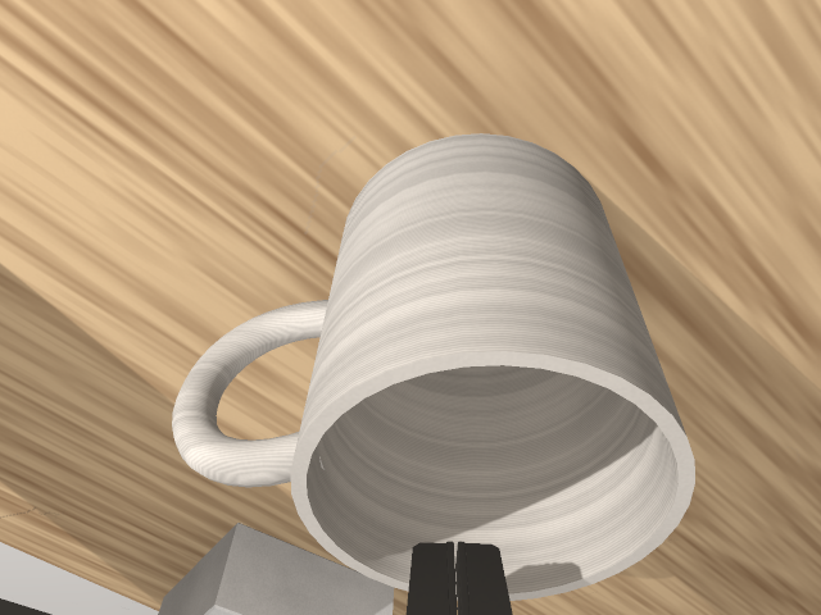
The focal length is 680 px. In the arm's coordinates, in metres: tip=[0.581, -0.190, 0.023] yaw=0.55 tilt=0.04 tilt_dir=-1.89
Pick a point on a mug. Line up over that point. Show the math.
Mug: at (467, 437)
Going straight down, the gripper lands at: (451, 299)
Gap right in the image ≈ 0.006 m
Gap up in the image ≈ -0.023 m
Image right, in the arm's axes = (cos(yaw), sin(yaw)) = (cos(0.55), sin(0.55)) = (0.853, 0.523)
Image up, in the arm's axes = (-sin(yaw), cos(yaw)) = (-0.523, 0.853)
Move = gap right * image right + gap up * image up = 0.006 * (0.853, 0.523) + (-0.023) * (-0.523, 0.853) = (0.017, -0.016) m
Target = tip + move = (0.581, -0.190) + (0.017, -0.016) = (0.598, -0.206) m
Length of the move = sqrt(0.017^2 + (-0.016)^2) = 0.023 m
Lined up already (within 0.02 m)? 0.023 >= 0.02, so no
